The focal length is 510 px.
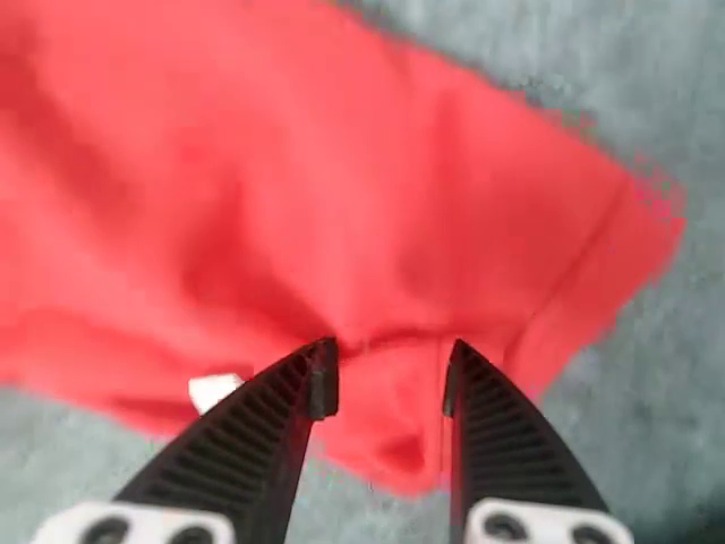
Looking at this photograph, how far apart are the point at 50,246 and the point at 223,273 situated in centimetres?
5.0

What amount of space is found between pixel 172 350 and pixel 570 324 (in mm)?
124

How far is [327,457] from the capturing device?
184mm

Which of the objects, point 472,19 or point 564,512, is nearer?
point 564,512

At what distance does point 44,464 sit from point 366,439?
122 millimetres

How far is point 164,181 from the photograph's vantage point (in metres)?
0.14

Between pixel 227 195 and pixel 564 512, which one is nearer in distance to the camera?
pixel 564 512

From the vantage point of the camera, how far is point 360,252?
15.1 centimetres

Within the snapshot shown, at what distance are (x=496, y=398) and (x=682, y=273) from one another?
8.4 centimetres

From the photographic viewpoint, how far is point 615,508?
7.58 inches

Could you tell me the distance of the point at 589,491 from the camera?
0.270ft

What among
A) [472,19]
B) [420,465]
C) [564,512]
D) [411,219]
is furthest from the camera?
[420,465]

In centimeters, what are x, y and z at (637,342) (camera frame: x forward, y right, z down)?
(16.4, 8.4, 2.2)

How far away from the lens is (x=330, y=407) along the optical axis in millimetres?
121

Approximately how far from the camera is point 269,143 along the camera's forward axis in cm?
13.9

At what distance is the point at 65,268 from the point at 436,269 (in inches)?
4.36

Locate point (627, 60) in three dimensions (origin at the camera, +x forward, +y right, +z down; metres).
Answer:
(0.129, 0.064, -0.053)

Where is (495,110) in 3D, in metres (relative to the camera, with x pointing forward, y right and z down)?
(0.135, 0.032, -0.043)

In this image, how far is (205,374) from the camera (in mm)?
162

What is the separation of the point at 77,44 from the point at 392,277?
10.3cm

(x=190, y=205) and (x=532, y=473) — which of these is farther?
(x=190, y=205)

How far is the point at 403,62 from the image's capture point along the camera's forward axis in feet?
0.43

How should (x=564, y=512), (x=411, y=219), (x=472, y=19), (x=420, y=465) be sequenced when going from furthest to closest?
1. (x=420, y=465)
2. (x=411, y=219)
3. (x=472, y=19)
4. (x=564, y=512)
